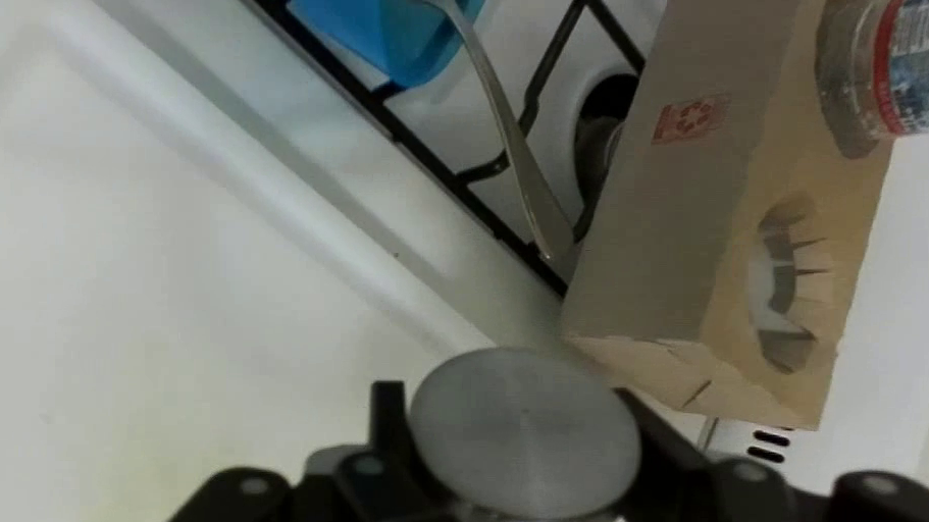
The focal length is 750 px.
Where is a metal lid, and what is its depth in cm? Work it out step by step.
Position in the image: (522, 423)
Opposite edges: (411, 407), (639, 462)
Size in the image = sqrt((639 - 411)**2 + (462 - 407)**2) = 235 px
Physical size ~ 4.3 cm
Depth = focal length * physical size / size in the image = 750 * 4.3 / 235 = 13.7 cm
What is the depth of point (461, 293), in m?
0.360
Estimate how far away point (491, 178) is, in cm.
36.8
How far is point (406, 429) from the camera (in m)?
0.142
